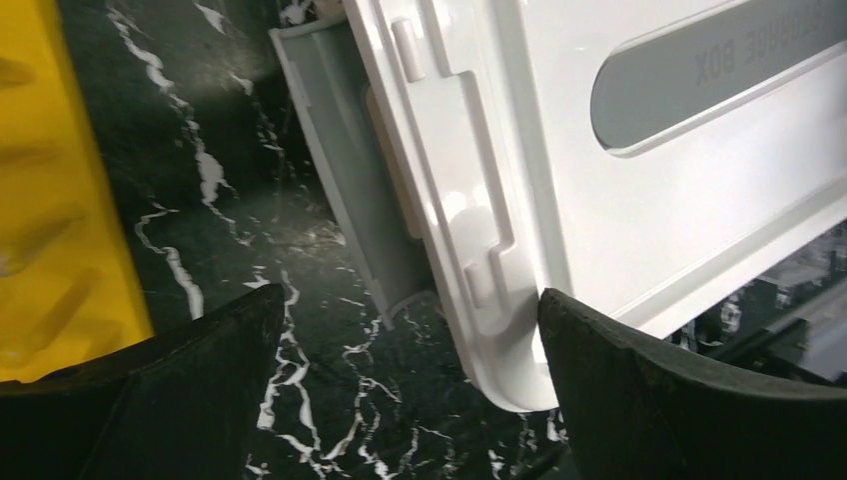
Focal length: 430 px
Input: The lid at (x=618, y=140): how far in front of the fingers, along the direction the hand points?
Output: 36 mm
Input: Left or right of the gripper: the lid at (x=618, y=140)?
Output: right
